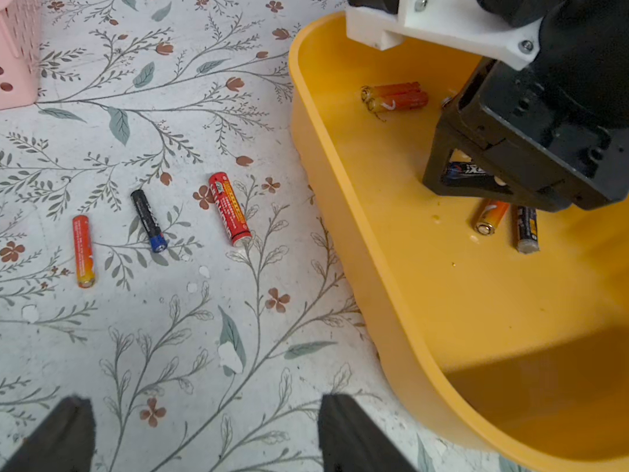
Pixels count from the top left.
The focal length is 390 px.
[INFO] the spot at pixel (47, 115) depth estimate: 255 millimeters
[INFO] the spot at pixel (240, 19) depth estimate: 338 millimeters
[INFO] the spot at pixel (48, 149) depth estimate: 243 millimeters
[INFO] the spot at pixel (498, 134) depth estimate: 189 millimeters
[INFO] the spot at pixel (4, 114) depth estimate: 247 millimeters
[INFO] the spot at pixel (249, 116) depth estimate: 292 millimeters
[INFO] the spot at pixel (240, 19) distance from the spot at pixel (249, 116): 112 millimeters
